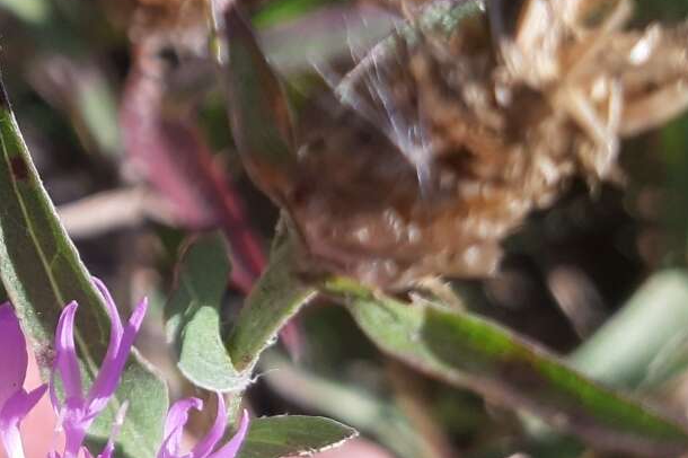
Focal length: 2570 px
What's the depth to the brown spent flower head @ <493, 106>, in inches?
6.1 inches
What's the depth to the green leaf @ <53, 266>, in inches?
6.2 inches
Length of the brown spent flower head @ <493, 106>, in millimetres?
25 millimetres
